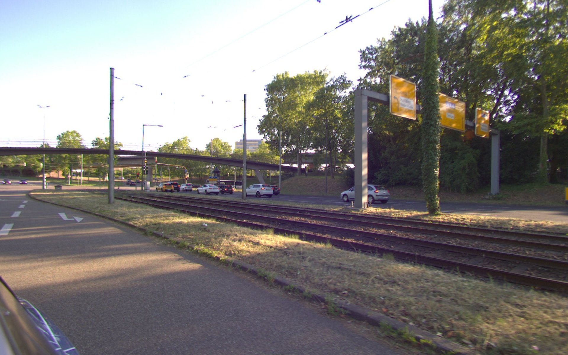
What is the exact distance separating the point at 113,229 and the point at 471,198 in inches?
1129

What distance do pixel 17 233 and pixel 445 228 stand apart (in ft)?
44.8

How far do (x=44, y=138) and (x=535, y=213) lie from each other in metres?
65.5

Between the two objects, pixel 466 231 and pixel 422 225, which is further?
pixel 422 225

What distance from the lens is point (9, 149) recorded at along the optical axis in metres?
42.6

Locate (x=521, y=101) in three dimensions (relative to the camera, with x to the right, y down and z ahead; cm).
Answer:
(2863, -863, 3498)

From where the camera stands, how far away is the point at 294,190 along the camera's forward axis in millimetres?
47581

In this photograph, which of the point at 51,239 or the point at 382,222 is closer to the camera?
the point at 51,239

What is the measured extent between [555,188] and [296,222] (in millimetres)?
25490

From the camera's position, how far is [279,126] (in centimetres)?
5317

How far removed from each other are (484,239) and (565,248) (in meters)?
1.51

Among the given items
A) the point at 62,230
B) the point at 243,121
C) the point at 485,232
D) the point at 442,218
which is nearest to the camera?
the point at 485,232

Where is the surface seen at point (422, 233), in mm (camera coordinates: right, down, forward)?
(4263, 1657, 8811)

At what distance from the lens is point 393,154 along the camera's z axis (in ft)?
121

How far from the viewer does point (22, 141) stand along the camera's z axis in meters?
43.1

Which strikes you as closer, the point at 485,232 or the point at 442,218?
the point at 485,232

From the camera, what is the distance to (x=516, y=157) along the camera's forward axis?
26926 mm

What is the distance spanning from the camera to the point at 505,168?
89.2ft

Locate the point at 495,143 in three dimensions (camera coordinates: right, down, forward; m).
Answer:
(18.53, -2.72, 25.40)

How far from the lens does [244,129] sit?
2312cm

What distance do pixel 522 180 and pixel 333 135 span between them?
22677 millimetres

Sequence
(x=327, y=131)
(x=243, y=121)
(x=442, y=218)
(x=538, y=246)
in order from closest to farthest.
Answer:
(x=538, y=246), (x=442, y=218), (x=243, y=121), (x=327, y=131)

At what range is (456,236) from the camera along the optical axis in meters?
8.09
